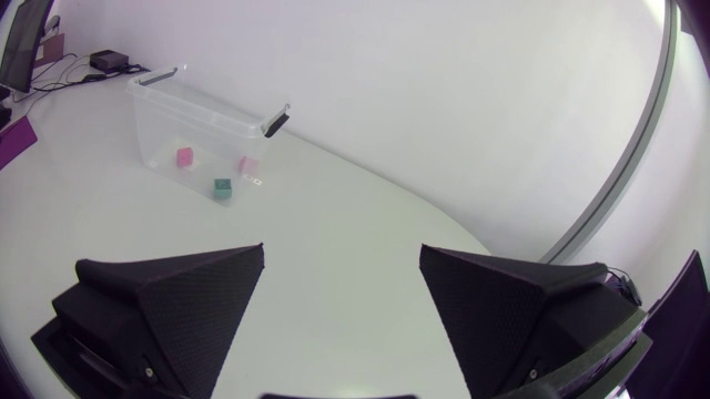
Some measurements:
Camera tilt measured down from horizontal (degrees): 34
